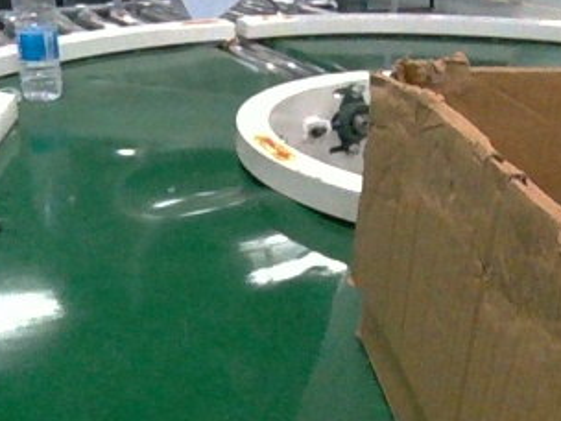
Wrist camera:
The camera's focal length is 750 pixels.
By how much does the camera's distance to the surface at (334, 381) exceed its distance to the surface at (515, 311)?

0.215 m

Is the surface at (334, 370) or is the surface at (37, 218) the farther one from the camera?

the surface at (37, 218)

Depth order question: does the surface at (441, 165) come after the surface at (11, 65) going away from the camera? (Y/N)

N

Depth of the surface at (519, 176) from the viewer?

0.294 m

